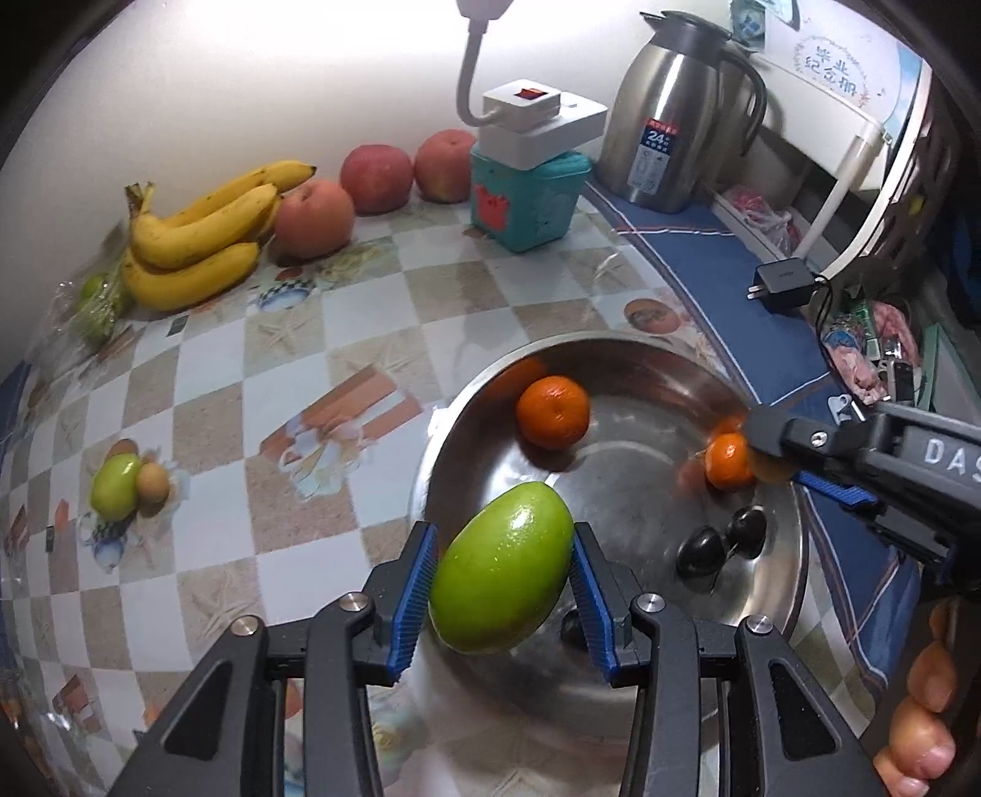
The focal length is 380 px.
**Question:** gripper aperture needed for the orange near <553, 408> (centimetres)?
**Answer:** 4.0

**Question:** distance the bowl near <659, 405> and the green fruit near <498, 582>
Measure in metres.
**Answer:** 0.189

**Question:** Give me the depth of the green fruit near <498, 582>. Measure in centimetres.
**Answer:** 9.5

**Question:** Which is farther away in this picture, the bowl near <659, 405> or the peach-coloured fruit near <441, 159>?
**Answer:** peach-coloured fruit

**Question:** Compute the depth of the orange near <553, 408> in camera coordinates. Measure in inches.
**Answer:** 7.7

